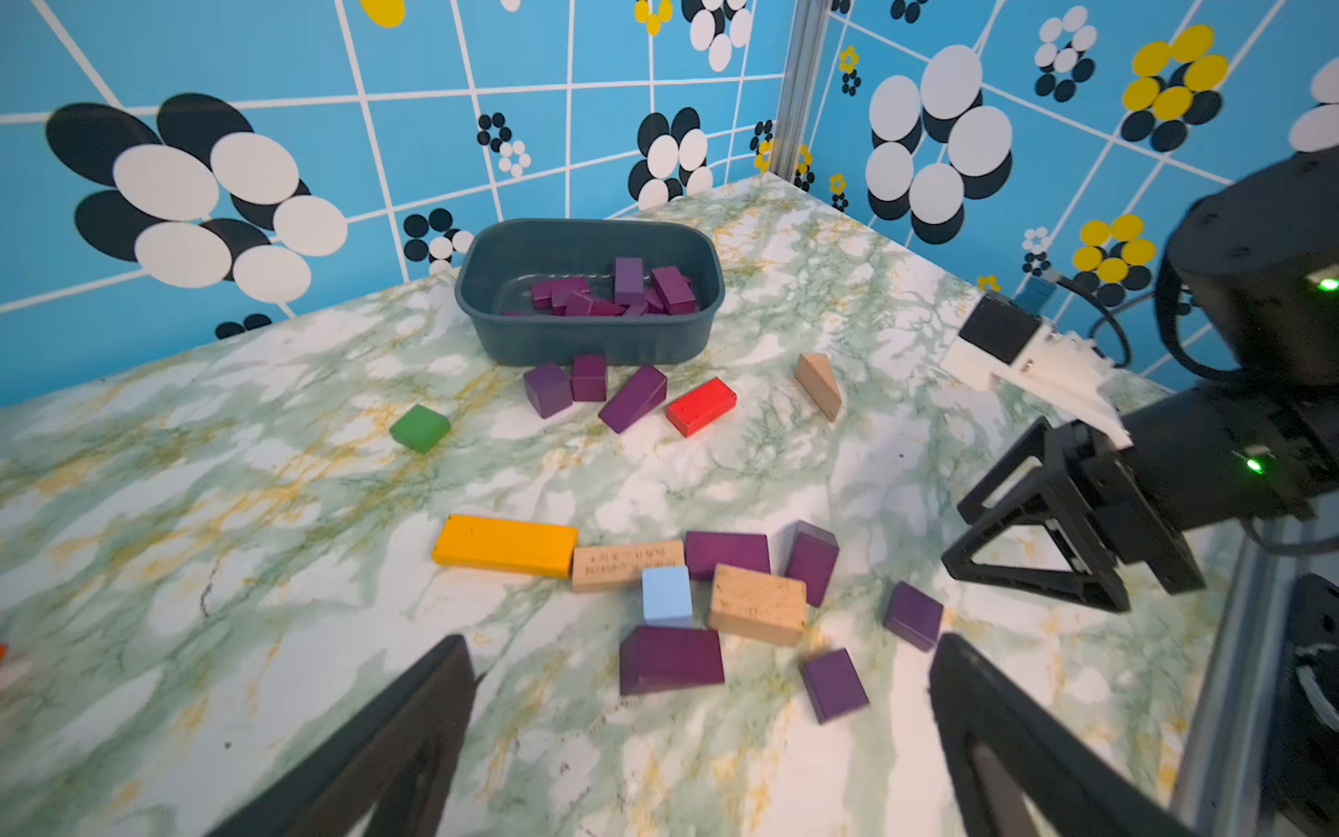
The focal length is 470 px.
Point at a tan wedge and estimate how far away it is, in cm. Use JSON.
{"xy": [818, 384], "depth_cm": 44.3}
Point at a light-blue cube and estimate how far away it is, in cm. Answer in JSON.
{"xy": [667, 594], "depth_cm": 29.4}
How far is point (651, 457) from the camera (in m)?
0.398
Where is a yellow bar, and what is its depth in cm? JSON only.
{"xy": [505, 544], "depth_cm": 32.0}
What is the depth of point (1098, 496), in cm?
22.4
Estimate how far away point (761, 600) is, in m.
0.298
